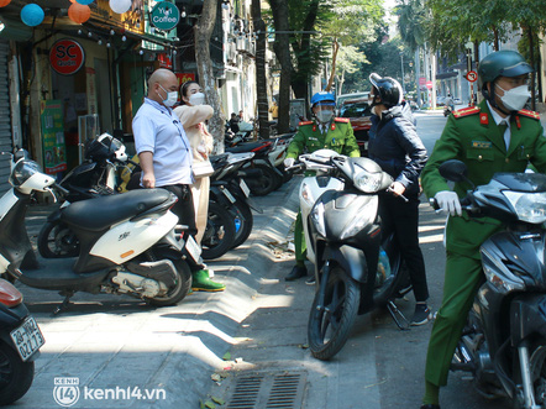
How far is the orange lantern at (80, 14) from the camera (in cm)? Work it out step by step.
Edges: (67, 13), (90, 13)
True size ~ 33.2 cm
Apparent size = 90 - 67 = 23 px
Focal length ~ 780 px
Distance from the camera = focal length * true size / apparent size = 780 * 33.2 / 23 = 1125.9 cm
